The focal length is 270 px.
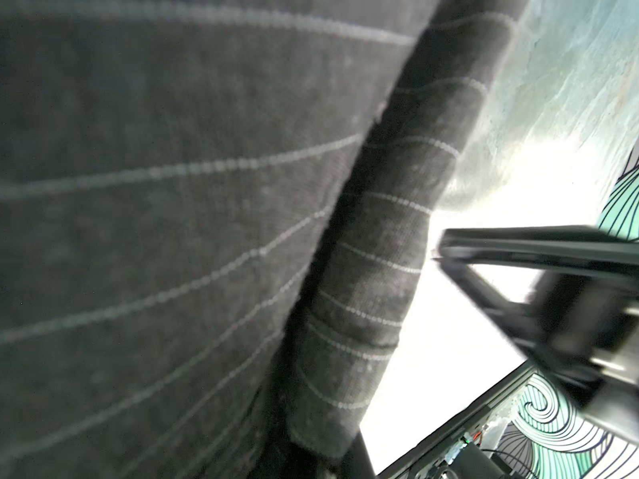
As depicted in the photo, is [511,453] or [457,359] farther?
[511,453]

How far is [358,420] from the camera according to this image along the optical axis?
0.069 metres

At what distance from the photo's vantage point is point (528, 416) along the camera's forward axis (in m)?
0.562

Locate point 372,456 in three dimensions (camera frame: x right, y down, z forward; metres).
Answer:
(0.056, 0.210, 0.272)

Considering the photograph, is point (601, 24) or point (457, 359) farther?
point (457, 359)

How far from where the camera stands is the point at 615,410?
91 millimetres

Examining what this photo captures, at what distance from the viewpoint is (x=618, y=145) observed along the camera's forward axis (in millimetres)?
345

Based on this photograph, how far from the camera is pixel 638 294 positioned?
0.093 meters

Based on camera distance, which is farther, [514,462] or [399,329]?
[514,462]

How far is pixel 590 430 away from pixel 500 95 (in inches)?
25.88

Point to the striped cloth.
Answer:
(153, 206)

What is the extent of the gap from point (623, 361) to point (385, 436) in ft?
0.781

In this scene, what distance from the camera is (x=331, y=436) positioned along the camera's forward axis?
6.5cm

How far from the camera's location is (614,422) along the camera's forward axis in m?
0.090

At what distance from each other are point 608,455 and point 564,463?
0.259 feet

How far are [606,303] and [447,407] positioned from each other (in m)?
0.306

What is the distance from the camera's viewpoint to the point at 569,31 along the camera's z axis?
7.84 inches

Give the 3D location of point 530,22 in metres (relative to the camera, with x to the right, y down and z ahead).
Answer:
(0.136, -0.130, 0.173)
